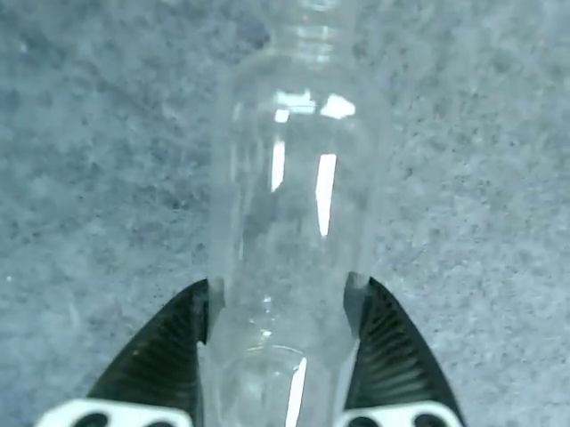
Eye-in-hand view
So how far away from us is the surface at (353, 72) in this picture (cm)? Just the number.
12.7
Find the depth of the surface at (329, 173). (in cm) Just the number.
12.8
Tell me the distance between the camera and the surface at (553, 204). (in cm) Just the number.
14.8
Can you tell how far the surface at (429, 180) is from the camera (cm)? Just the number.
14.1
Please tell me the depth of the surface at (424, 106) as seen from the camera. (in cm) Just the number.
13.5
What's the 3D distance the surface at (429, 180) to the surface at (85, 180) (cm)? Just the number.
11.5
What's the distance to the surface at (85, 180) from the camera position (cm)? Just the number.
12.9
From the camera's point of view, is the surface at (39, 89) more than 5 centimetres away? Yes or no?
Yes
